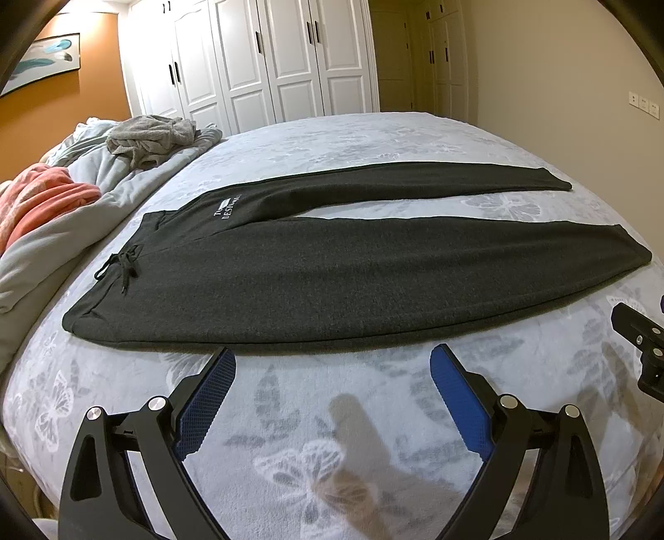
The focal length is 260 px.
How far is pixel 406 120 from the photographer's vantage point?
1016mm

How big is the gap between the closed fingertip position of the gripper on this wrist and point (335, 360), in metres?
0.055

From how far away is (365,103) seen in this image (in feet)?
5.966

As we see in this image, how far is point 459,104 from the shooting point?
240.1 cm

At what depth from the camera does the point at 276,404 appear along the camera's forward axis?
0.518ft

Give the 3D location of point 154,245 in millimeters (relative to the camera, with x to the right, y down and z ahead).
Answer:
(-293, -55, 344)

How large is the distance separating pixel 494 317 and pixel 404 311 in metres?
0.081

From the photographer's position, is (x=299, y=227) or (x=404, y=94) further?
(x=404, y=94)

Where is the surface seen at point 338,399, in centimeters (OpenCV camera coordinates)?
(0.3, 7.9, 15.7)

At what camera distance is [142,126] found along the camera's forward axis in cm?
82.5

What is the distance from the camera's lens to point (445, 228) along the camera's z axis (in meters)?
0.273

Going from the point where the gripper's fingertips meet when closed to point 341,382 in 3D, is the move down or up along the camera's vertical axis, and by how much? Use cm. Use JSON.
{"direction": "down", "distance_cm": 3.5}

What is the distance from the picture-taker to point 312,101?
1.799 metres

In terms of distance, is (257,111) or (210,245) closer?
(210,245)

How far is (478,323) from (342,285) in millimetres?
123

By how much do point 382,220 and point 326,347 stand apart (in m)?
0.173

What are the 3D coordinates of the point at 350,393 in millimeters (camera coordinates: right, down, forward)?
(11, 76, 159)

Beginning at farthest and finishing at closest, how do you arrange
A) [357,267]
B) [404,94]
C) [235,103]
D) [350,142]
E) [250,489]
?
[404,94] → [235,103] → [350,142] → [357,267] → [250,489]

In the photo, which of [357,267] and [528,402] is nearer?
[528,402]

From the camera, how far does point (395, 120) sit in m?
0.998

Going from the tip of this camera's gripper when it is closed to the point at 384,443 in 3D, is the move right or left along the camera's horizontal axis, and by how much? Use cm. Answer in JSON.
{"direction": "right", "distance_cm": 3.1}

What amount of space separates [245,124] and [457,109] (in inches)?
101.09

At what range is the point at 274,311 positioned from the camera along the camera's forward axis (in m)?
0.214

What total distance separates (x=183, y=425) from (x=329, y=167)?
540 millimetres

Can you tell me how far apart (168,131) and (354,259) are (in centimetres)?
127.6

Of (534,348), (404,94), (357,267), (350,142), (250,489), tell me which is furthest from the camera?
(404,94)

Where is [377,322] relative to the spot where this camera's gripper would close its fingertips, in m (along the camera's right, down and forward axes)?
(0.034, -0.002, 0.063)
